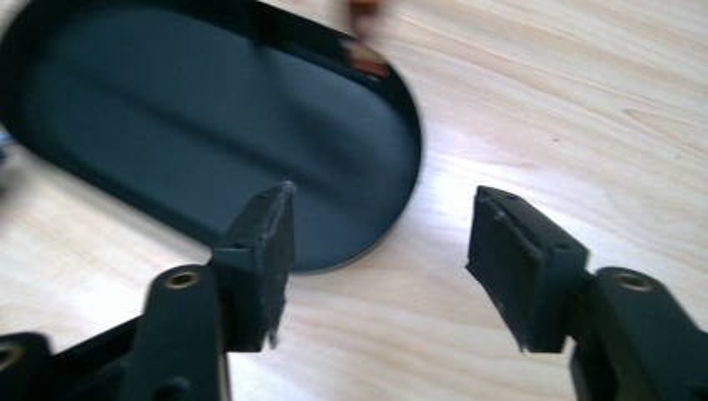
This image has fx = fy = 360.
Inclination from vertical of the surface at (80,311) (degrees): 90
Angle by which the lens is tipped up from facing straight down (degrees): 16
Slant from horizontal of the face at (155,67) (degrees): 1
